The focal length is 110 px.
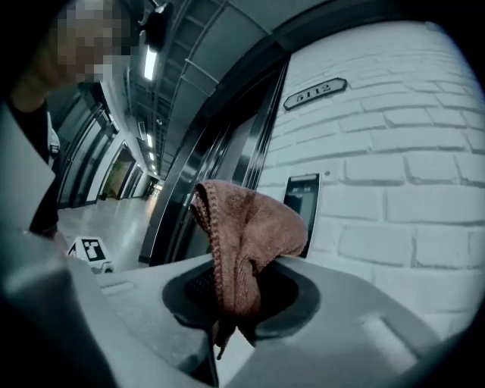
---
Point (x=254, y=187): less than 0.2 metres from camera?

No.

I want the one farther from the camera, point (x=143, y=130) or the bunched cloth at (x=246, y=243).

Point (x=143, y=130).

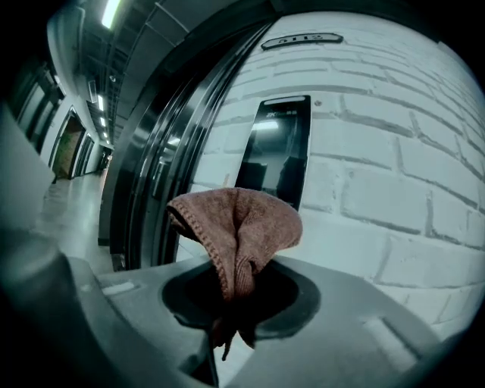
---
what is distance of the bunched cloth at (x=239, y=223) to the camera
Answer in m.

0.08 metres.

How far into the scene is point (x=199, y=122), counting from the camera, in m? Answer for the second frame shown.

0.20 metres.

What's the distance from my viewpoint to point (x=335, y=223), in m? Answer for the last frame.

0.10 metres.

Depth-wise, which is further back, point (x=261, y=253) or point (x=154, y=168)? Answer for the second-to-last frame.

Point (x=154, y=168).

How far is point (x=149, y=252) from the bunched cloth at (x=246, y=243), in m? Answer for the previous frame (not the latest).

2.55 metres.

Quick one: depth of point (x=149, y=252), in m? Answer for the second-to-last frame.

1.61 metres.

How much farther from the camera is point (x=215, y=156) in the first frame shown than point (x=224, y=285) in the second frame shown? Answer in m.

1.18 metres.

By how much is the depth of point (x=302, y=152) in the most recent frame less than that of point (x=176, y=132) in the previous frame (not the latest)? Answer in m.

2.63 metres.

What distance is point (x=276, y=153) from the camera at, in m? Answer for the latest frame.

0.11 metres.

